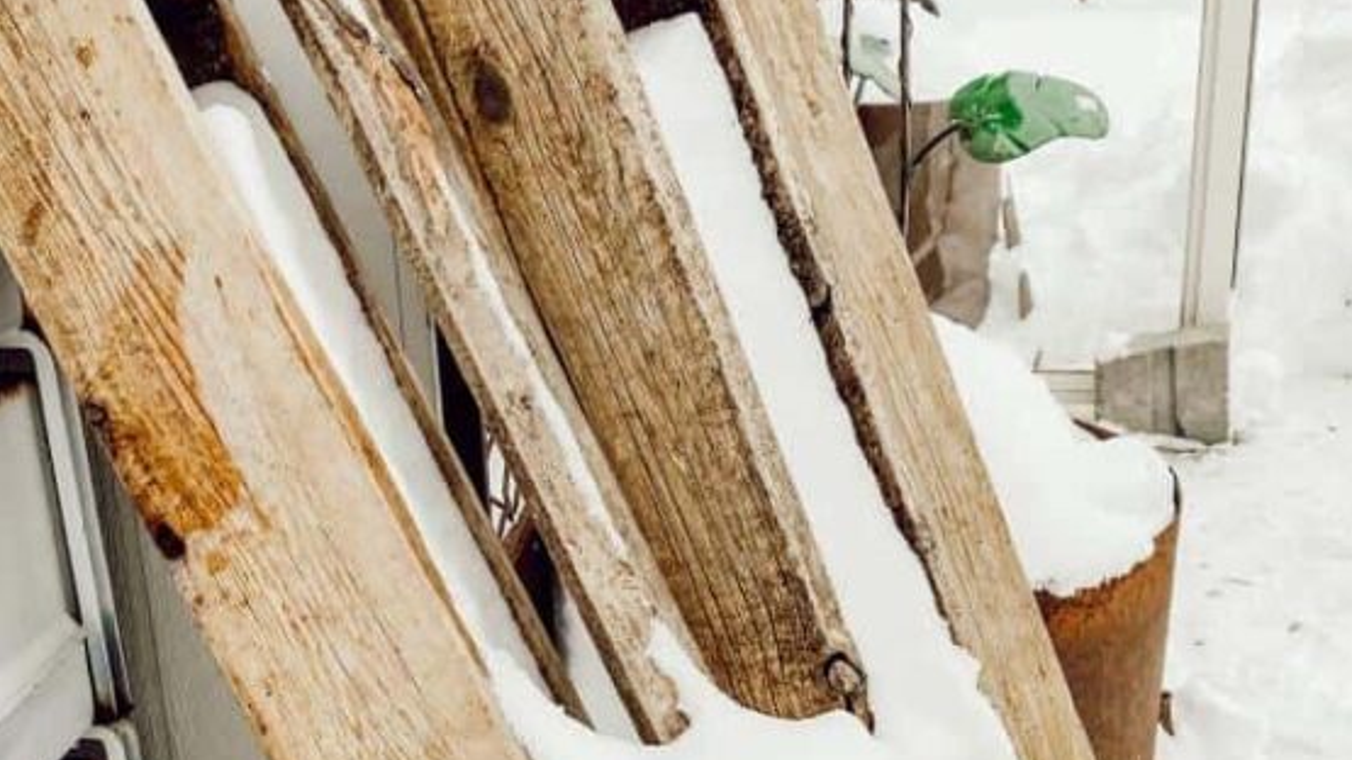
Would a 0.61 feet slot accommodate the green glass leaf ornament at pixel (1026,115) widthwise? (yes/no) yes
